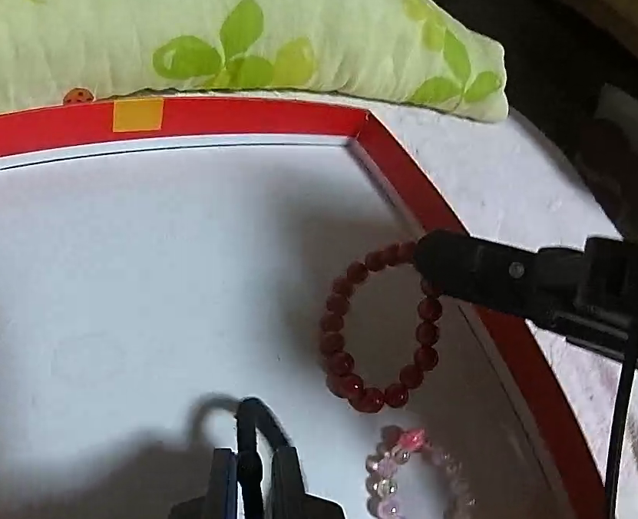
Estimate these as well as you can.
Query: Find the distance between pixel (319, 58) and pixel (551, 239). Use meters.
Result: approx 0.229 m
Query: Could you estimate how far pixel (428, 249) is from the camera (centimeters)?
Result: I'd estimate 16.3 cm.
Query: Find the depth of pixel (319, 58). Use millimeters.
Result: About 315 mm.
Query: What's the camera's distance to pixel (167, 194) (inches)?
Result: Its depth is about 8.1 in.
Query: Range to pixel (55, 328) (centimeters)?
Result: It's roughly 14.5 cm from the lens.
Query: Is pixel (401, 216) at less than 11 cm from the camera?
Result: nope
